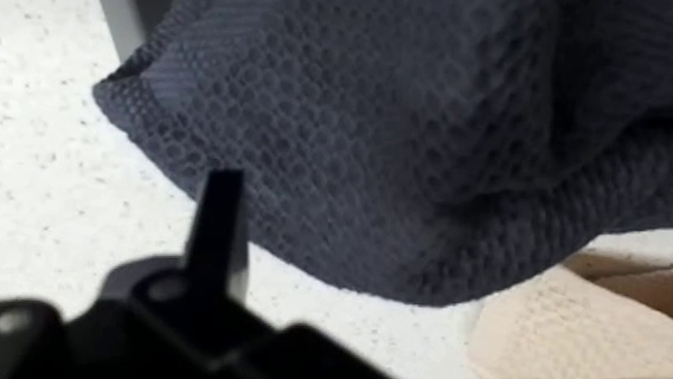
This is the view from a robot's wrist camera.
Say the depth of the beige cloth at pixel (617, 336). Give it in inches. It's roughly 13.1 inches from the lens.
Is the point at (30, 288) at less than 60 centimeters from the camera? Yep.
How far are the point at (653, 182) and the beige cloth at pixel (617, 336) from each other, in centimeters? Straight line: 13.1 centimeters.
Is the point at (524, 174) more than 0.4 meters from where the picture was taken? Nope.
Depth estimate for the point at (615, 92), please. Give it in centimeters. Approximately 18.5 centimeters.
